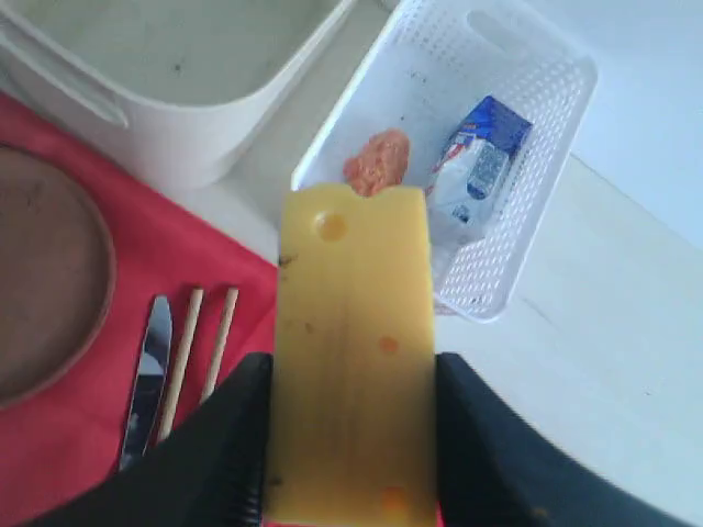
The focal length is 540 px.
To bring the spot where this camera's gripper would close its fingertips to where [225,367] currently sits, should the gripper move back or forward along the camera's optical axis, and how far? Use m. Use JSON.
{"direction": "forward", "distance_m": 0.225}

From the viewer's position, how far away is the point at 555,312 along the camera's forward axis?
43.4cm

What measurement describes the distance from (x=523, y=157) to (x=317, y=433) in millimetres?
334

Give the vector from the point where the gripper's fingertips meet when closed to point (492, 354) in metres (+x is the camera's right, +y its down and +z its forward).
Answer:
(0.106, 0.050, 0.289)

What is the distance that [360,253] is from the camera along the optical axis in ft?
0.36

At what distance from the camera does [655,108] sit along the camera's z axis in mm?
393

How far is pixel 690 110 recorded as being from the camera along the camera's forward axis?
0.38 m

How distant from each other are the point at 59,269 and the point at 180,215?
0.08 meters

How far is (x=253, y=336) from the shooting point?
1.155 feet

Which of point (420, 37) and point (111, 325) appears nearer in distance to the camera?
point (111, 325)

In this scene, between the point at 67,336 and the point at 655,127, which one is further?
the point at 655,127

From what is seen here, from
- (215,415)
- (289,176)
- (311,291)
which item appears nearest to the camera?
(215,415)

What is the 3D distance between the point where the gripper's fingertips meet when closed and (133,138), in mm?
215

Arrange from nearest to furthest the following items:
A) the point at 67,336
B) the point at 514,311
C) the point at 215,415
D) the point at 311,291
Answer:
the point at 215,415 → the point at 311,291 → the point at 67,336 → the point at 514,311

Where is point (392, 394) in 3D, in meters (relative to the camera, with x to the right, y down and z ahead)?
(0.008, 0.029, 0.102)

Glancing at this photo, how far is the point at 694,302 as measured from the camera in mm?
478

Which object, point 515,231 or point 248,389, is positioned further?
point 515,231

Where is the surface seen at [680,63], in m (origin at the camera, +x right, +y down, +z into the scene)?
(0.215, -0.117, 0.355)

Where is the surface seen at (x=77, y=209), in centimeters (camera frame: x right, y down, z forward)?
(-16.6, -2.0, 33.3)

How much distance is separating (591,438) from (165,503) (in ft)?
1.39

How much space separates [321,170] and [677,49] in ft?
0.80

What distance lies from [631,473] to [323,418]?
0.41 m

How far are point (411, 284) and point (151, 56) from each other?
1.097ft

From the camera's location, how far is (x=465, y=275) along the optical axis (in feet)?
1.26

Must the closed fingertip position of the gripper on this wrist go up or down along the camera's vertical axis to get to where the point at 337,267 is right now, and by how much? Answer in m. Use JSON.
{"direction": "up", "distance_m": 0.029}

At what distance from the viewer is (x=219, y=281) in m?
0.35

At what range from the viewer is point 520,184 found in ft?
1.26
